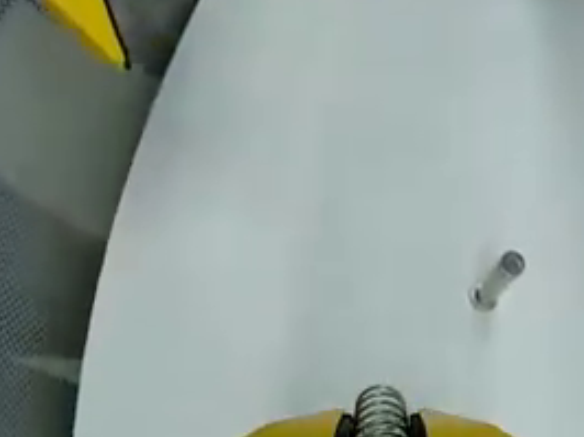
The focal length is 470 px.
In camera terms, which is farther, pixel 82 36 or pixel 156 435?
pixel 156 435

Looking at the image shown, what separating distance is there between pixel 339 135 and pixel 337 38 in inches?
3.32

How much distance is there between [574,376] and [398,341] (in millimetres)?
97

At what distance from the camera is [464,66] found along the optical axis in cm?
28.7

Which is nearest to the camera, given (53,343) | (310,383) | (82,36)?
(82,36)

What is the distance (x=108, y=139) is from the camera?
0.327m

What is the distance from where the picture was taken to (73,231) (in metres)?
0.302

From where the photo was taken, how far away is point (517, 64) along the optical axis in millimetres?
282

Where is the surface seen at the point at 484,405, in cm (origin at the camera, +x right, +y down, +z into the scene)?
(9.4, 9.5, 20.6)

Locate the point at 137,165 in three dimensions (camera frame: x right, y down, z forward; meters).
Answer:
(-0.105, -0.035, 0.301)

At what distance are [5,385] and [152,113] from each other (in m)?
0.208

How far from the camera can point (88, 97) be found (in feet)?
1.017

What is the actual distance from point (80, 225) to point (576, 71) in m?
0.368

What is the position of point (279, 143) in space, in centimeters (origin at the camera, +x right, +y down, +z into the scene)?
(-0.8, -4.6, 28.6)

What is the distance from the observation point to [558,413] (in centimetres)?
19.6

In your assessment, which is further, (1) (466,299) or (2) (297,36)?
(2) (297,36)

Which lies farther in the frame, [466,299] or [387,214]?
[387,214]

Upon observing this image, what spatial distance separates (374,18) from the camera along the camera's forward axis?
12.50 inches

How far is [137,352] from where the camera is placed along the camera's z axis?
0.250 m

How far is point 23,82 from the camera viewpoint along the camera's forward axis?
0.267m

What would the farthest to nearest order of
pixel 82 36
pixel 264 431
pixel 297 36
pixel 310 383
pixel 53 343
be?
pixel 297 36 → pixel 53 343 → pixel 310 383 → pixel 82 36 → pixel 264 431

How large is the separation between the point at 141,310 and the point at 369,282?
13.3 cm

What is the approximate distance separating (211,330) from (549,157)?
0.224 m
